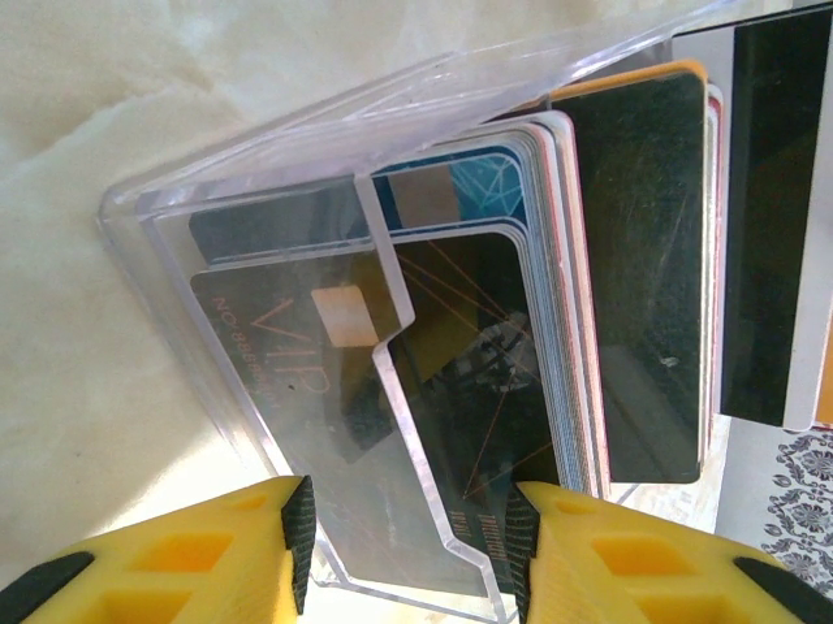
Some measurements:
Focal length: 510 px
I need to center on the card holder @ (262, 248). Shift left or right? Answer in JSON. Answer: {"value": "left"}
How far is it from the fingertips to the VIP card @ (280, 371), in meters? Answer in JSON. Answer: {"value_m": 0.034}
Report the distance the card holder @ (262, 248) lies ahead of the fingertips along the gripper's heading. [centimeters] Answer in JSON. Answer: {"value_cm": 0.5}
